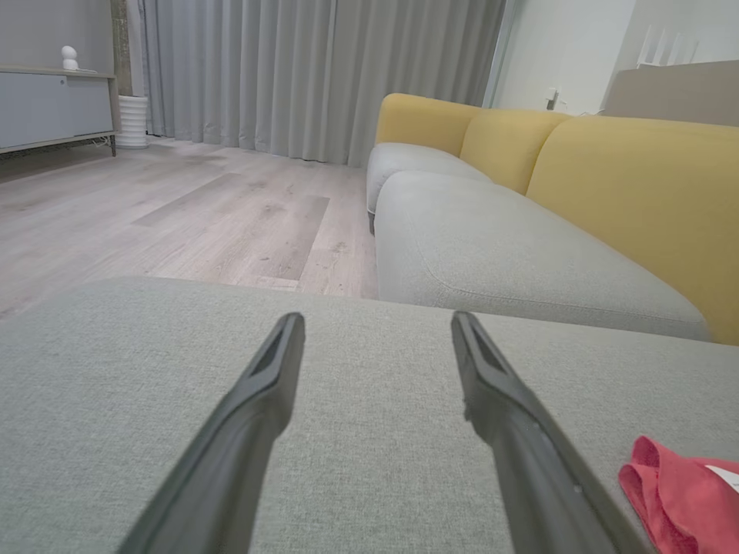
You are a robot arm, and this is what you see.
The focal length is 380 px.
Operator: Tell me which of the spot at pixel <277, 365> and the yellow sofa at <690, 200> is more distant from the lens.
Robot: yellow sofa at <690, 200>
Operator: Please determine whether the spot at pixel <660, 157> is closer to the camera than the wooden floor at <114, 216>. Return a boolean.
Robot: true
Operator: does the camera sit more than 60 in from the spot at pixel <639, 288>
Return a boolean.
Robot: false
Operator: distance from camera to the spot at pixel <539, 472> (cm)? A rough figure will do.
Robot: 6
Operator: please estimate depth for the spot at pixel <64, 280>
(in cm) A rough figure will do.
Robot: 106
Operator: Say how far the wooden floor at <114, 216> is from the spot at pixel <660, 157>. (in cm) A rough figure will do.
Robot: 189
